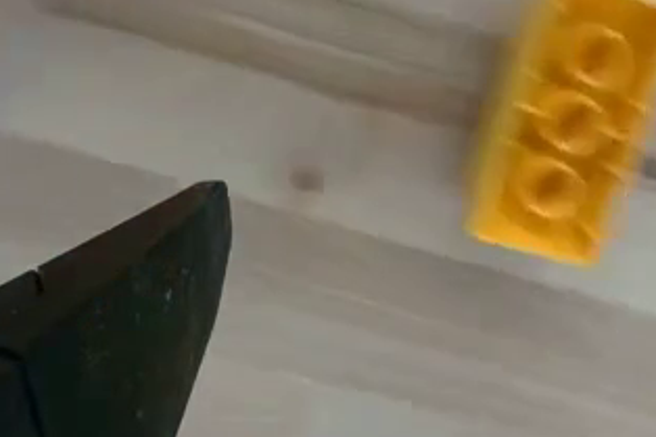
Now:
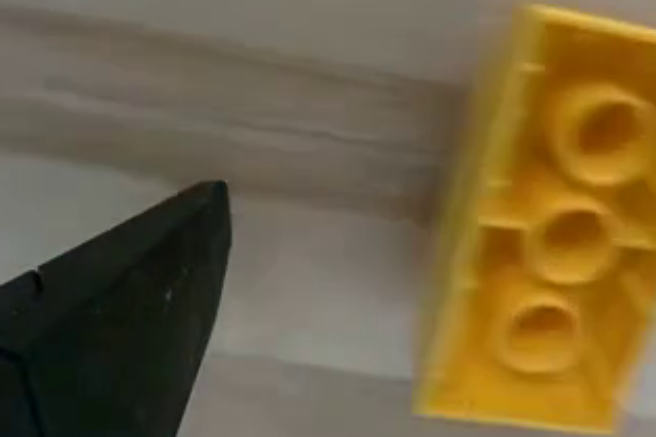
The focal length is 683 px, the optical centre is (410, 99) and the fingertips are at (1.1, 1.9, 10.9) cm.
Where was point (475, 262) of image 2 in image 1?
[512, 132]
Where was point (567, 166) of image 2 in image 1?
[575, 75]
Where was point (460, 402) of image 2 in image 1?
[494, 234]
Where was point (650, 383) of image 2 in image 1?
[619, 270]
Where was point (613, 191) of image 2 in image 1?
[603, 96]
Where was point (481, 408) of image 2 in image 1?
[507, 240]
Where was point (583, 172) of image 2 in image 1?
[585, 79]
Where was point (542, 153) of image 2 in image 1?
[559, 65]
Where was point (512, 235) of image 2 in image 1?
[536, 117]
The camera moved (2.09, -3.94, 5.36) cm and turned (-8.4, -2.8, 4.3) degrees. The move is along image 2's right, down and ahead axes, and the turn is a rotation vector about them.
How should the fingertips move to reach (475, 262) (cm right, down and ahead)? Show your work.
Same point in image 1: (512, 132)
Lens distortion: small
With the camera's turn undone = (512, 132) rotated by (8.4, 2.8, -4.3) degrees = (545, 22)
Shift in y = 22 − 262 = -240 px
Pixels from centre = 22 − 99 = -77 px
Depth = (focal length × move down − pixels from centre × move ahead) ÷ shift = (683 × (-3.94) − (-77) × 5.36) ÷ (-240) = (-2691.02 − (-412.72)) ÷ (-240) = -2278.3 ÷ (-240) = 9.5 cm
Right of the camera = (x − centre x) × depth ÷ focal length = (475 − 410) × 9.5 ÷ 683 = 0.9 cm
Down from the camera = (y − centre y) × depth ÷ focal length = (262 − 99) × 9.5 ÷ 683 = 2.3 cm
From the fingertips = (right, down, depth) − fingertips = (0.9, 2.3, 9.5) − (1.1, 1.9, 10.9) = (-0.2, 0.4, -1.4) cm
Is that point where the fingertips would close? yes
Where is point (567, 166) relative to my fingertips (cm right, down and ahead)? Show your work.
Same point in image 1: (575, 75)
Lens distortion: small
With the camera's turn undone = (575, 75) rotated by (8.4, 2.8, -4.3) degrees = (608, -42)
Shift in y = -42 − 166 = -208 px
Pixels from centre = -42 − 99 = -141 px
Depth = (focal length × move down − pixels from centre × move ahead) ÷ shift = (683 × (-3.94) − (-141) × 5.36) ÷ (-208) = (-2691.02 − (-755.76)) ÷ (-208) = -1935.26 ÷ (-208) = 9.3 cm
Right of the camera = (x − centre x) × depth ÷ focal length = (567 − 410) × 9.3 ÷ 683 = 2.1 cm
Down from the camera = (y − centre y) × depth ÷ focal length = (166 − 99) × 9.3 ÷ 683 = 0.9 cm
From the fingertips = (right, down, depth) − fingertips = (2.1, 0.9, 9.3) − (1.1, 1.9, 10.9) = (1.0, -1.0, -1.6) cm
Is that point where the fingertips would close? maybe
